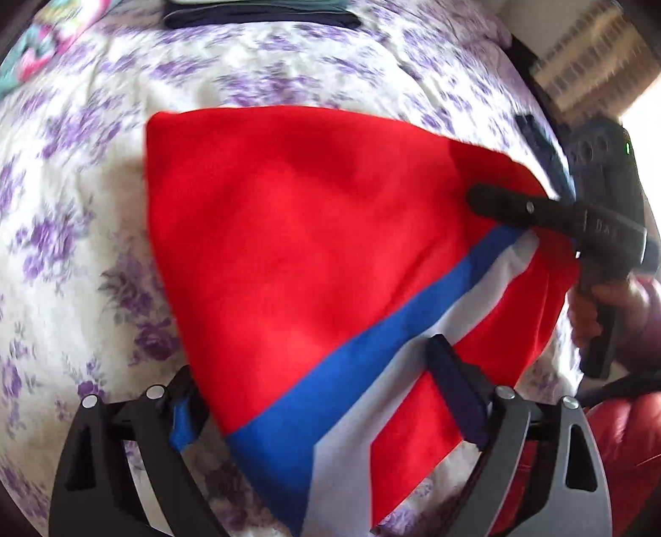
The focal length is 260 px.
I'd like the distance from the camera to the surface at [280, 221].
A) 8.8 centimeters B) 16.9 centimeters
A
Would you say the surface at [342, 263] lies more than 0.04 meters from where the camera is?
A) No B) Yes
B
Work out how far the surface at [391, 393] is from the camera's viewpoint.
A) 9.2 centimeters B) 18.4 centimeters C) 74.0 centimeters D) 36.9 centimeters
A
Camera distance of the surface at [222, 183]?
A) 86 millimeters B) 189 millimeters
A
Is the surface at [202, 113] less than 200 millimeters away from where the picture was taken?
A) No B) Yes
B
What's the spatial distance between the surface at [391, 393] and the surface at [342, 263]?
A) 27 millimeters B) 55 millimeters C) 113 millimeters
B
